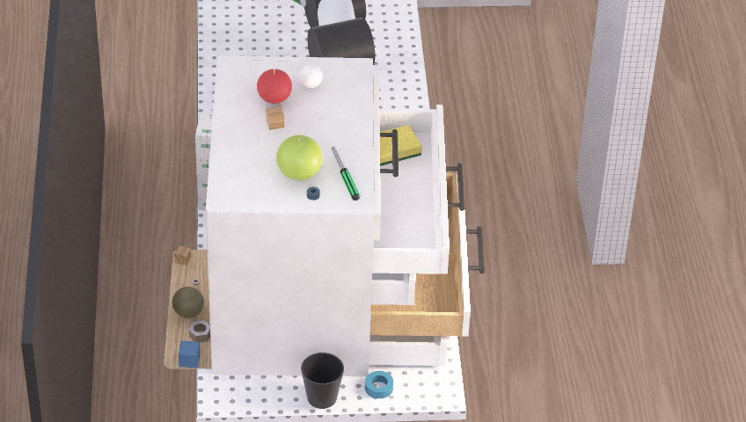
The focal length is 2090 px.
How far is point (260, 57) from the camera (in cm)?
402.7
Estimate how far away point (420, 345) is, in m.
3.98
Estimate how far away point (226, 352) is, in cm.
396.4
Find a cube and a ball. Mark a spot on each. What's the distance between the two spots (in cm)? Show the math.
Cube: at (182, 255), depth ≈ 420.2 cm
Ball: at (187, 301), depth ≈ 406.8 cm
Offset across the image ≈ 9.1 cm
Depth offset = 420.2 - 406.8 = 13.4 cm
Total distance = sqrt(offset across the image^2 + depth offset^2) = sqrt(9.1^2 + 13.4^2) = 16.2 cm
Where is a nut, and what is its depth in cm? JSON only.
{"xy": [200, 327], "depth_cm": 408.2}
